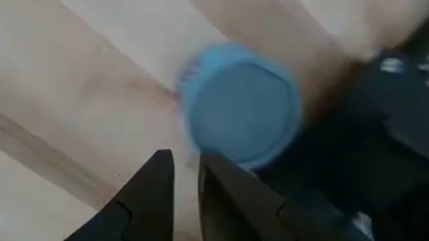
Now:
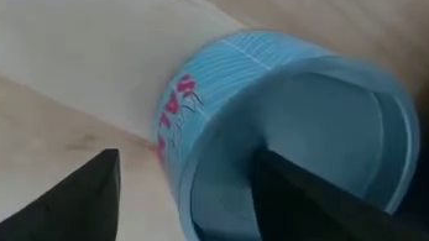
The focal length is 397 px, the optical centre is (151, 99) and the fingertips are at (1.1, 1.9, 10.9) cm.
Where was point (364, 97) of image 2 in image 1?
[280, 81]
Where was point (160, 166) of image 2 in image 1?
[177, 106]
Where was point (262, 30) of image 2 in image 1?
[237, 43]
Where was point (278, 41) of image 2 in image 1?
[243, 48]
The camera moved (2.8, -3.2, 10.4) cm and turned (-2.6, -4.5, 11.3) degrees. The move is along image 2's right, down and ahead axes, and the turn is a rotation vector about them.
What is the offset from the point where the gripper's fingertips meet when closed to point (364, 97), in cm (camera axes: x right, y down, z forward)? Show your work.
In image 1: (280, 81)
Lens distortion: small
Without the rotation = (280, 81) rotated by (2.6, 4.5, -11.3) degrees = (308, 33)
Disparity in y = 33 - 97 = -64 px
Pixels from centre = 33 - 99 = -66 px
Depth = (focal length × move down - pixels from centre × move ahead) / disparity = (397 × (-3.2) - (-66) × 10.4) / (-64) = (-1270.4 - (-686.4)) / (-64) = -584 / (-64) = 9.1 cm
Right of the camera = (x - centre x) × depth / focal length = (364 - 151) × 9.1 / 397 = 4.9 cm
Down from the camera = (y - centre y) × depth / focal length = (97 - 99) × 9.1 / 397 = 0.0 cm
Offset = (right, down, depth) - fingertips = (4.9, 0.0, 9.1) - (1.1, 1.9, 10.9) = (3.8, -1.9, -1.8) cm
If I closed now, would that point be between the fingertips? no
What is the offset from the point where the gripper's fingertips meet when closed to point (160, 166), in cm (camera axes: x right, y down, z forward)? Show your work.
In image 1: (177, 106)
Lens distortion: small
Without the rotation = (177, 106) rotated by (2.6, 4.5, -11.3) degrees = (207, 80)
Disparity in y = 80 - 166 = -86 px
Pixels from centre = 80 - 99 = -19 px
Depth = (focal length × move down - pixels from centre × move ahead) / disparity = (397 × (-3.2) - (-19) × 10.4) / (-86) = (-1270.4 - (-197.6)) / (-86) = -1072.8 / (-86) = 12.5 cm
Right of the camera = (x - centre x) × depth / focal length = (160 - 151) × 12.5 / 397 = 0.3 cm
Down from the camera = (y - centre y) × depth / focal length = (166 - 99) × 12.5 / 397 = 2.1 cm
Offset = (right, down, depth) - fingertips = (0.3, 2.1, 12.5) - (1.1, 1.9, 10.9) = (-0.8, 0.2, 1.6) cm
If I closed now, would that point be between the fingertips? maybe
